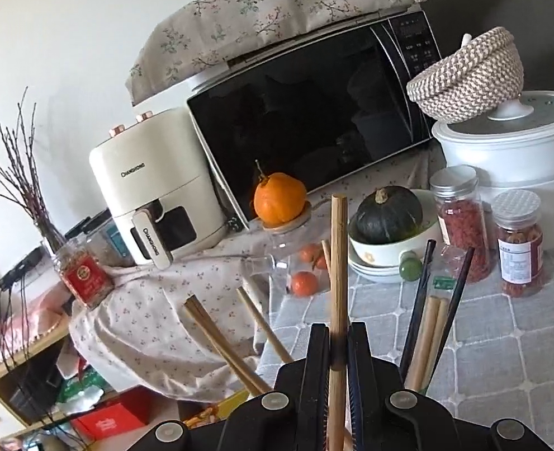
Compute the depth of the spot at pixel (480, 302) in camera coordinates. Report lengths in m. Close to 0.353 m.
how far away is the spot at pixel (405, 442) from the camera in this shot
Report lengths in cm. Approximately 6.1 cm.
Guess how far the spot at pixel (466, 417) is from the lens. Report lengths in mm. About 244 mm.
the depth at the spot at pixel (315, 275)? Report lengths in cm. 55.6 cm, roughly.
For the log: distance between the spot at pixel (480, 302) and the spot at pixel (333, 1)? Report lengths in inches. Looks like 19.5 in.
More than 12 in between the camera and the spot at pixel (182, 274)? Yes
